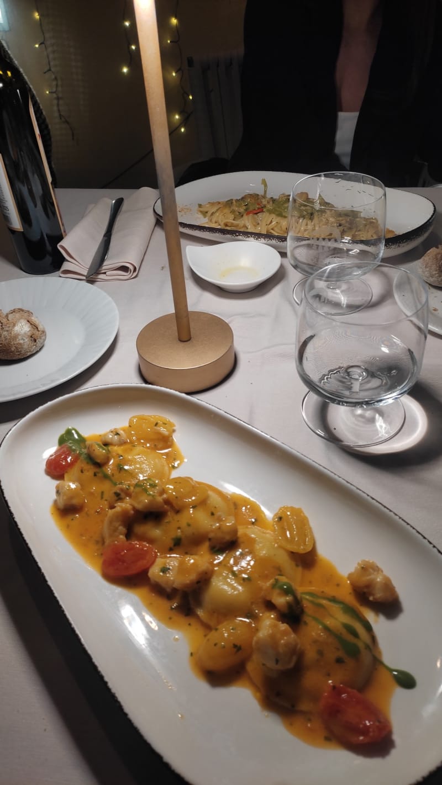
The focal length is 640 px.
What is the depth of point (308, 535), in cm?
40.0
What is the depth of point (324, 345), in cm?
49.8
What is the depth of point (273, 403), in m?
0.51
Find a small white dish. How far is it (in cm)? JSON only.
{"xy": [235, 264], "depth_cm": 65.9}
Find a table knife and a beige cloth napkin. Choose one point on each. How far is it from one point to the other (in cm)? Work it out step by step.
Table knife: at (105, 238), depth ≈ 71.0 cm
Beige cloth napkin: at (120, 240), depth ≈ 70.2 cm
Offset across the image ≈ 1.8 cm
Depth offset = 71.0 − 70.2 = 0.8 cm
Total distance = √(offset across the image² + depth offset²) = √(1.8² + 0.8²) = 2.0 cm
